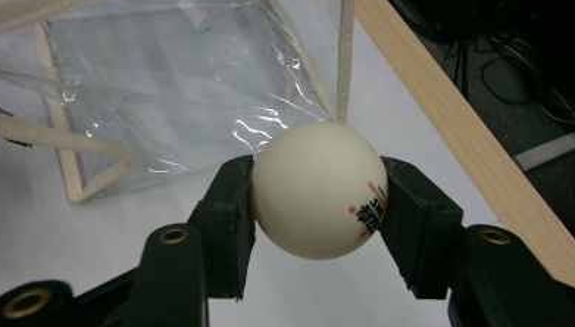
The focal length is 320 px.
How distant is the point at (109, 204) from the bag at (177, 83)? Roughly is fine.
0.13 m
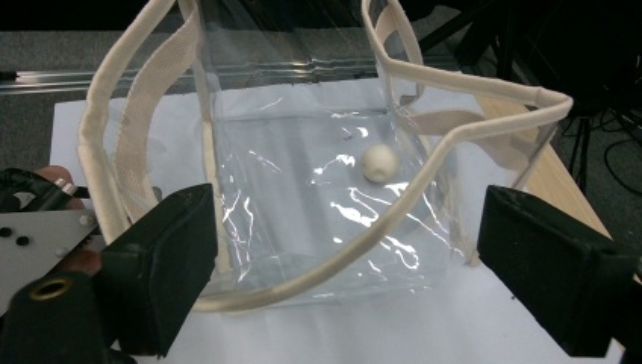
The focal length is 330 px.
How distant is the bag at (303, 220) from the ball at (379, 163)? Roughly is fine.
0.11 m
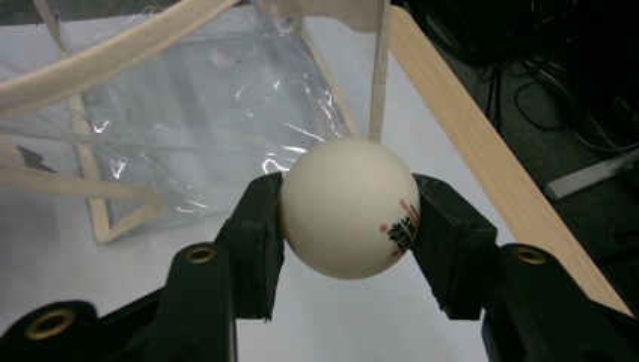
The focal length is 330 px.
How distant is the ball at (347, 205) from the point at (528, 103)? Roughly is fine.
1.66 m
